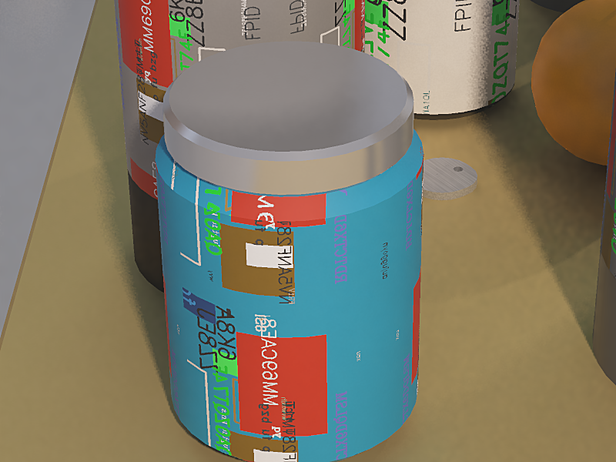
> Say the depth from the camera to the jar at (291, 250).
approx. 511 millimetres
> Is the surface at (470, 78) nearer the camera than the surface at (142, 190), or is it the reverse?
the surface at (142, 190)
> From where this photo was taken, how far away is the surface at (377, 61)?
approx. 546 millimetres
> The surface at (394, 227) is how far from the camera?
approx. 523 millimetres
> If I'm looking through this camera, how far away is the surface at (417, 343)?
approx. 568 millimetres
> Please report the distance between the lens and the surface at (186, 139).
approx. 511 millimetres
